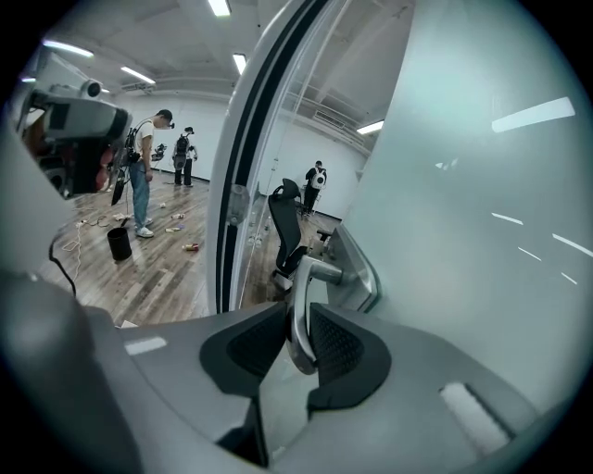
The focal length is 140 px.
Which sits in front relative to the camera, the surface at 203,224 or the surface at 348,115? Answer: the surface at 203,224
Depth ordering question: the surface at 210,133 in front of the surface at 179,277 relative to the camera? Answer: no
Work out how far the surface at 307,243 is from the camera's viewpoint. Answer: 8.0 ft
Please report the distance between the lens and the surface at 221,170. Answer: 0.7 ft
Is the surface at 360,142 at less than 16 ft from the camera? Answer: yes
